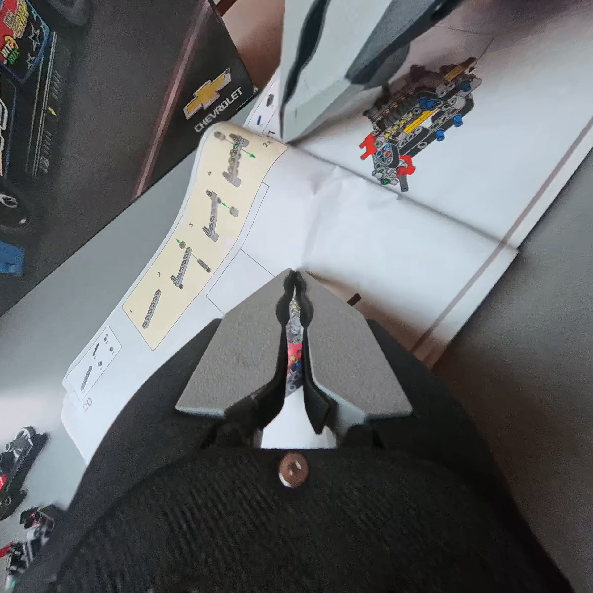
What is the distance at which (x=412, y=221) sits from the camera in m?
0.125

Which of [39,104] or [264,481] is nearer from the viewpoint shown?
[264,481]

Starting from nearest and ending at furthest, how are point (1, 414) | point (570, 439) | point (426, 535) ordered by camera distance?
1. point (426, 535)
2. point (570, 439)
3. point (1, 414)

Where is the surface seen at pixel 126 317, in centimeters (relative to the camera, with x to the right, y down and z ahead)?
(-13.3, 1.6, 19.5)

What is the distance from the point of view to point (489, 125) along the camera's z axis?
0.128m

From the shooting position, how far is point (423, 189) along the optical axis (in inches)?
5.28

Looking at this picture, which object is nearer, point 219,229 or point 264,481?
point 264,481

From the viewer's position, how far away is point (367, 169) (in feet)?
0.479

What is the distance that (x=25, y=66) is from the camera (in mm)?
133

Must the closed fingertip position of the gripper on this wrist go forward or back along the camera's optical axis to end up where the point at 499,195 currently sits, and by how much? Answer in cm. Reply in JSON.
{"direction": "back", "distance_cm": 3.1}

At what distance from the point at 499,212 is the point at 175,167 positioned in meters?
0.230

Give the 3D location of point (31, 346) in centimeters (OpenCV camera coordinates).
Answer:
(-24.6, 4.7, 23.1)

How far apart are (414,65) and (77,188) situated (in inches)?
9.81

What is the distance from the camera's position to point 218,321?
94 millimetres

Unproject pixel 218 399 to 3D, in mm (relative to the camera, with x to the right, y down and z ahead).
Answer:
(-21, 28, 67)

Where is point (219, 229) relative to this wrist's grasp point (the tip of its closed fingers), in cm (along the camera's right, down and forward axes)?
(-5.3, -3.1, 2.0)

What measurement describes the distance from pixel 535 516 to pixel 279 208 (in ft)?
0.613

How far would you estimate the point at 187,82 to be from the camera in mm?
168

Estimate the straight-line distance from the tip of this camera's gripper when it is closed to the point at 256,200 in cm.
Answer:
5.5

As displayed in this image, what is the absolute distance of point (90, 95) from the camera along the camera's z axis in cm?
15.3

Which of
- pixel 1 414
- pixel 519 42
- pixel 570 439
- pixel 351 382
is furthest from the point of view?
pixel 1 414

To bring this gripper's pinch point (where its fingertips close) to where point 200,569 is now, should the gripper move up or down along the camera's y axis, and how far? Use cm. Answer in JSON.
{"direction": "down", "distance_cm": 5.7}

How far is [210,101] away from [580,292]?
247 millimetres

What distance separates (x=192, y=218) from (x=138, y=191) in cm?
7.7

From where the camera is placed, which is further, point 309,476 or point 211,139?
point 211,139

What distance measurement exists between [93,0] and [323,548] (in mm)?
233

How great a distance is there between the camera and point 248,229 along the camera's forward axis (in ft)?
0.535
